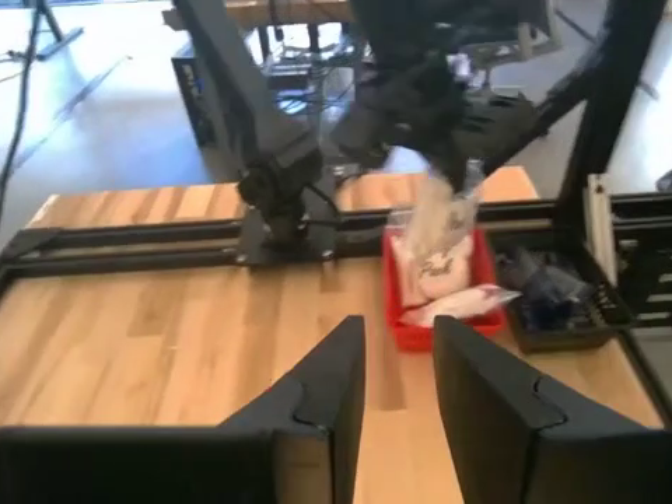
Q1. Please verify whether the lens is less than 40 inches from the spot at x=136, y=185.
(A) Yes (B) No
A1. (B)

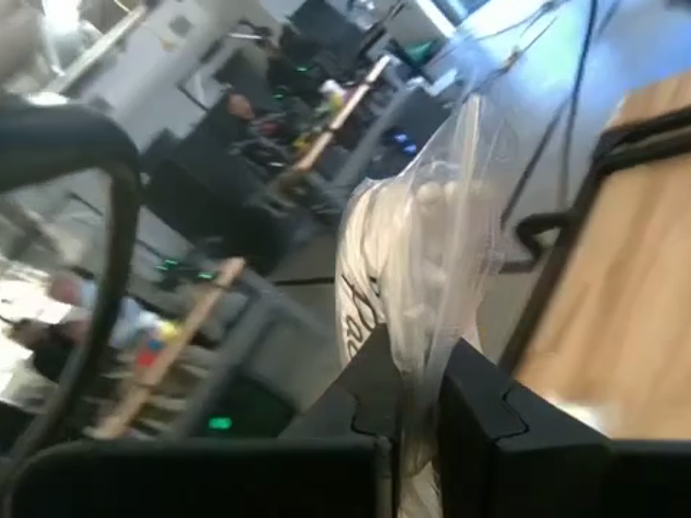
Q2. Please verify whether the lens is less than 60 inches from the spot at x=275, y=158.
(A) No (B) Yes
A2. (A)

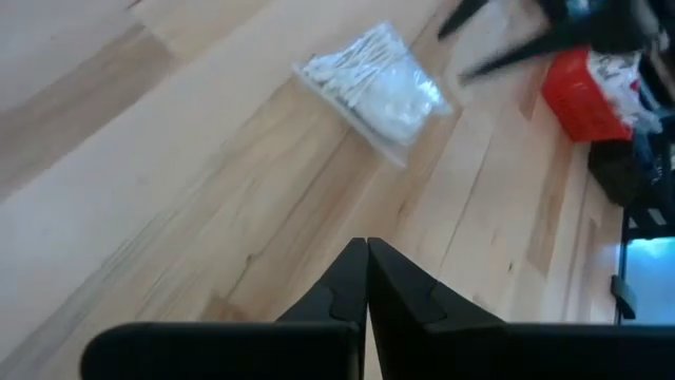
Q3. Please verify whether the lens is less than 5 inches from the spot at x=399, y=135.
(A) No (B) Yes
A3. (A)

